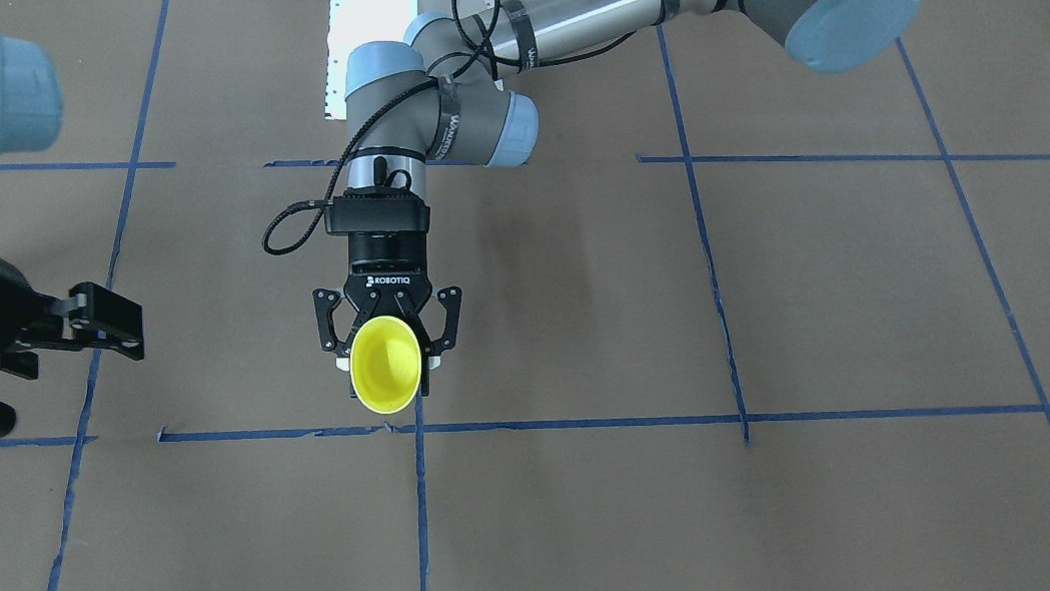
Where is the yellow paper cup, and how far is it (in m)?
(384, 365), 0.633 m
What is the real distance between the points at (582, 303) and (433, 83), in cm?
36.9
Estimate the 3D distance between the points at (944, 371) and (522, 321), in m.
0.55
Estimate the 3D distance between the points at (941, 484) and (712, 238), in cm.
41.4
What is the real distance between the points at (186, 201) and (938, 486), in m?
1.03
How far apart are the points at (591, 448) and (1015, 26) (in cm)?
109.3
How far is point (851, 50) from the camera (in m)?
0.71
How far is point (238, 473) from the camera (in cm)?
80.8
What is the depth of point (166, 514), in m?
0.78
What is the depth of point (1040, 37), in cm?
116.3
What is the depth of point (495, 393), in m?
0.85
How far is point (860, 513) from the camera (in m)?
0.81
